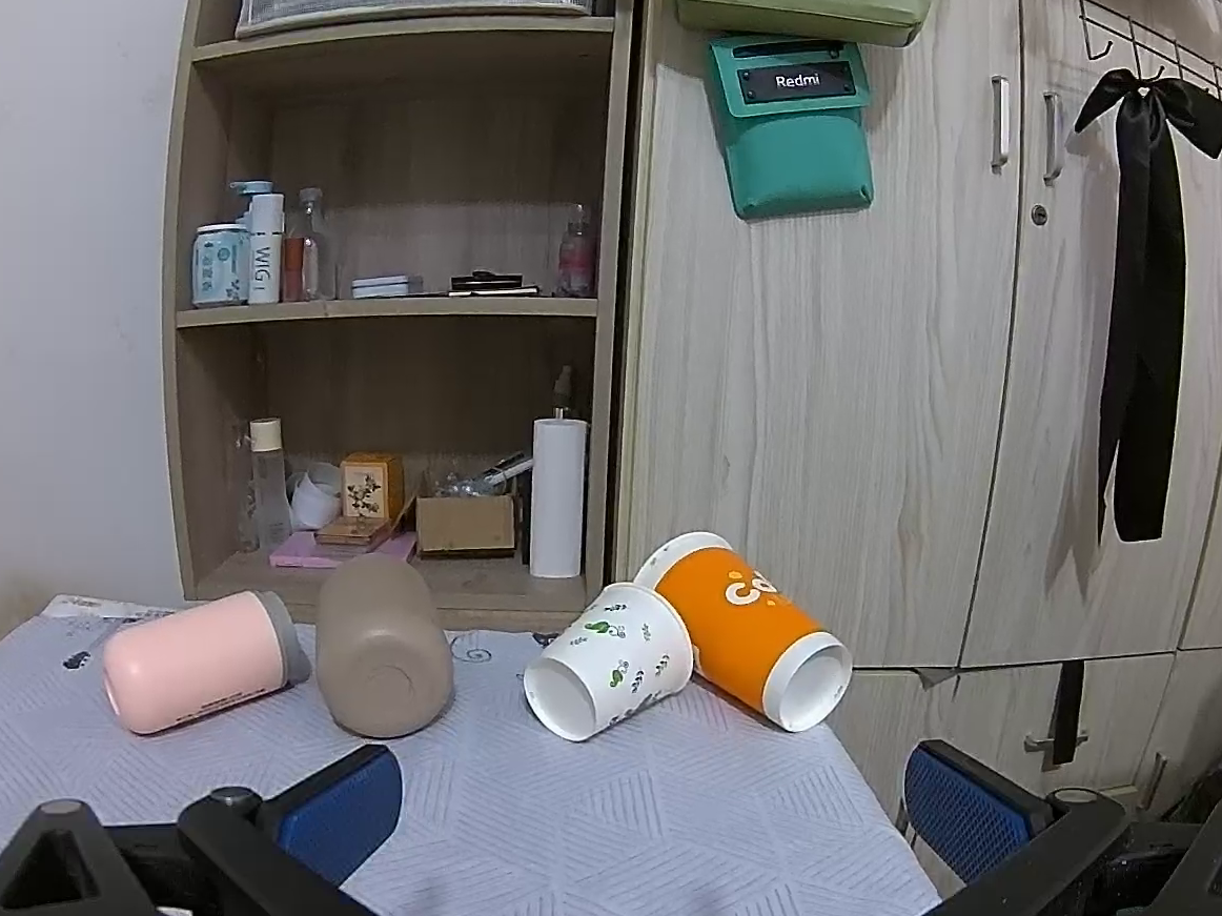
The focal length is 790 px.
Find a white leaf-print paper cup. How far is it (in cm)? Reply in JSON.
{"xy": [610, 676], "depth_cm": 41.1}
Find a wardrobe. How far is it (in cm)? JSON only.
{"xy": [976, 371], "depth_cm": 72.5}
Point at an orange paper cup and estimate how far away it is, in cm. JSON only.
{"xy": [750, 629], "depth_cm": 44.9}
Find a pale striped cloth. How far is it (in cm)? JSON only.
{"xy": [576, 823], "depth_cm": 35.4}
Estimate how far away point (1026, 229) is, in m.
0.678
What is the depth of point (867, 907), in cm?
30.4
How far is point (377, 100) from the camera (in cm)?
86.7
